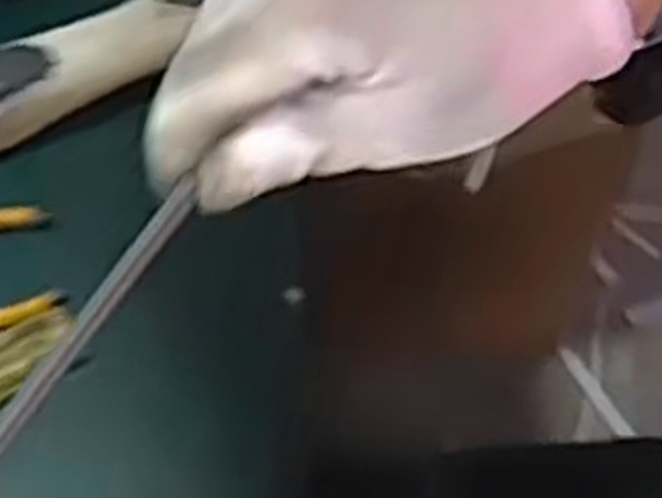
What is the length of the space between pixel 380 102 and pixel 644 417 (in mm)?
992

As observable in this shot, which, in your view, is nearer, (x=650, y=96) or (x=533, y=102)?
(x=533, y=102)

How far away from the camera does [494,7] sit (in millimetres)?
359

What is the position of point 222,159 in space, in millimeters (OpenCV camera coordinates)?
(-29, -24, 358)

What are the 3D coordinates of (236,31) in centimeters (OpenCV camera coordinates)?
(-2.4, -5.6, 34.9)

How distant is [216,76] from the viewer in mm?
347

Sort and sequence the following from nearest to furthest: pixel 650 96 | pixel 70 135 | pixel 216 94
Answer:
pixel 216 94, pixel 650 96, pixel 70 135

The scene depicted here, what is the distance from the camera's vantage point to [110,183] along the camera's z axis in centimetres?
51.8

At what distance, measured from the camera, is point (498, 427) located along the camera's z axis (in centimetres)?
124.6

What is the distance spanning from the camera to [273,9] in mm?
347

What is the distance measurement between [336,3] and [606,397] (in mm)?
998

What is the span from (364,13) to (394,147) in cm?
4.0

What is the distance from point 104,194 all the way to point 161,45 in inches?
2.42

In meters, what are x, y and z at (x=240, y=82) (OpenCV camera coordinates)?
(-0.023, -0.043, 0.349)

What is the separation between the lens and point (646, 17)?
399 millimetres

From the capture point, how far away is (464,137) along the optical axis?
37.5cm

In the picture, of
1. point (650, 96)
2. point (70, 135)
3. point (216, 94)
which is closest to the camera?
point (216, 94)

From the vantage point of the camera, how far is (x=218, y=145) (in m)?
0.358

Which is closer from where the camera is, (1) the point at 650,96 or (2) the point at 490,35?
(2) the point at 490,35

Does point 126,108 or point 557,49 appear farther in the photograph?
point 126,108

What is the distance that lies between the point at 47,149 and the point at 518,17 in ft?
0.736

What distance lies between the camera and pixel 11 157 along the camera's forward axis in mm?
518

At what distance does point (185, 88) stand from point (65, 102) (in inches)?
6.95
